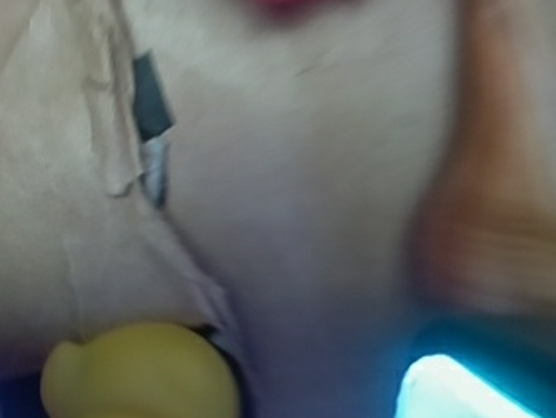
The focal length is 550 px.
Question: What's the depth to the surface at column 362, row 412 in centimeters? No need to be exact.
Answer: around 11 centimeters

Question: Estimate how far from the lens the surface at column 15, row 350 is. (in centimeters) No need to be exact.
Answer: around 10 centimeters

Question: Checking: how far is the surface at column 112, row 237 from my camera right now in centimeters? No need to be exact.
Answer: around 10 centimeters

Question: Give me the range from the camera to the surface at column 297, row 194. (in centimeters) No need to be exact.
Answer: around 10 centimeters

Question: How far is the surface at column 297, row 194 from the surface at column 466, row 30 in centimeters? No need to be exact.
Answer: around 4 centimeters

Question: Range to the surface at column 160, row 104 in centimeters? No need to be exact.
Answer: around 9 centimeters

